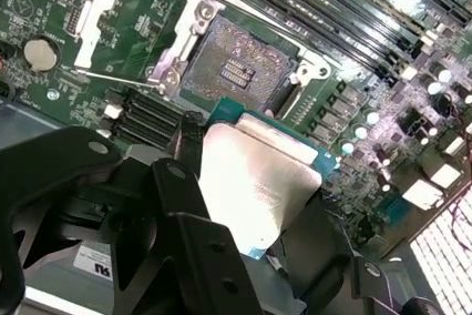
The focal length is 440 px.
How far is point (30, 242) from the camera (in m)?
0.091
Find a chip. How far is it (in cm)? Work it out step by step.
Pixel: (236, 67)
Endpoints: (197, 53), (274, 96)
Apparent size = sqrt((274 - 197)^2 + (96 - 53)^2) = 88 px
True size ≈ 5.6 cm
Depth = focal length * true size / apparent size = 440 * 5.6 / 88 = 28.0 cm
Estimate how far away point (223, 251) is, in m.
0.086
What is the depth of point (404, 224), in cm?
32.3
